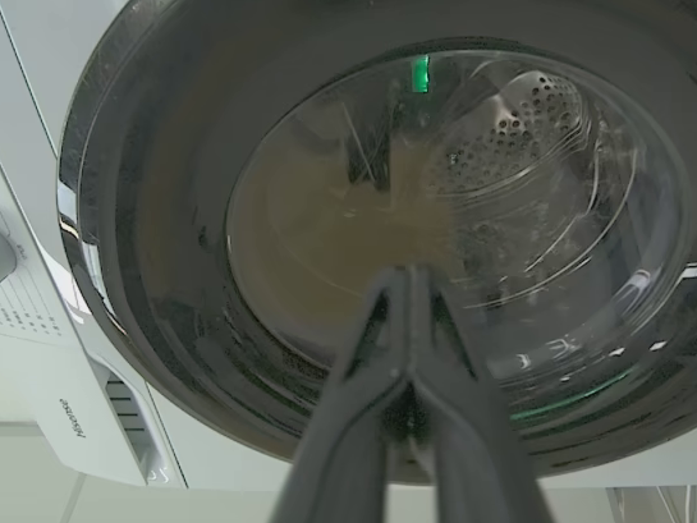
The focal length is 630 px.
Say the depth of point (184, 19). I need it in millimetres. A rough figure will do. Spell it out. two hundred ninety-four millimetres
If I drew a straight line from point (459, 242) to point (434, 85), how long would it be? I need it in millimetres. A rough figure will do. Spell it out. one hundred fifty-one millimetres
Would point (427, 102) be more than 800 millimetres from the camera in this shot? no
